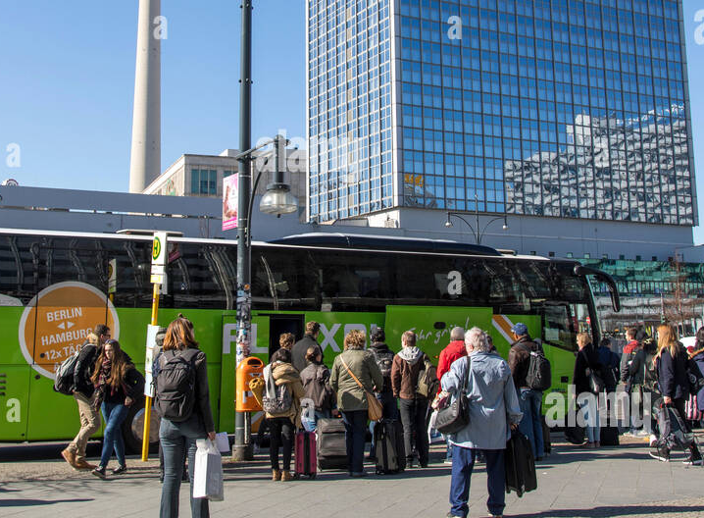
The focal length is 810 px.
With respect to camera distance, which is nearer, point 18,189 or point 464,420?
point 464,420

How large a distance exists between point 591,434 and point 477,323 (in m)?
2.87

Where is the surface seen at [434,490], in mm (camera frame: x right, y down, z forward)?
(956, 2690, 9809)

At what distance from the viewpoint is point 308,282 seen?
47.0 feet

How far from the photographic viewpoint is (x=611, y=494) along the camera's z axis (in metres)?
9.35

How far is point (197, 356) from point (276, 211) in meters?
5.09

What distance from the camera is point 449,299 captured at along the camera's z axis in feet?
50.8

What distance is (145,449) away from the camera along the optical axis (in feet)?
38.2

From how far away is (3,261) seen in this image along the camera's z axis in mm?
12264

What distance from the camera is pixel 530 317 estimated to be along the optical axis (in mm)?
16202

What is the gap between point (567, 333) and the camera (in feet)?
53.7

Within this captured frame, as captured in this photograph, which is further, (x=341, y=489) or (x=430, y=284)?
(x=430, y=284)

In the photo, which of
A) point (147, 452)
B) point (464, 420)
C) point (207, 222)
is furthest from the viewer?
point (207, 222)

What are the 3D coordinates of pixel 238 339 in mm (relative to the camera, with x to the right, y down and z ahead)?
(-1566, 1109, 11241)

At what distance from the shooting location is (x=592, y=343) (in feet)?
46.2

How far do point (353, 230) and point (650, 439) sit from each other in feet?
25.9

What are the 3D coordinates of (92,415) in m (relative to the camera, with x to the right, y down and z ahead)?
(-3.55, 2.13, 11.13)

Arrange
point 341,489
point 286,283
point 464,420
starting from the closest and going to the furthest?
point 464,420 < point 341,489 < point 286,283

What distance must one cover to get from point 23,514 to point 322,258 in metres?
7.44

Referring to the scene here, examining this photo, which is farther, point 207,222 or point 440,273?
point 207,222

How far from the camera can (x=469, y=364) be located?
790 cm

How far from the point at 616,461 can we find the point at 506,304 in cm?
438

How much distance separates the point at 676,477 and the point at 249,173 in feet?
22.5
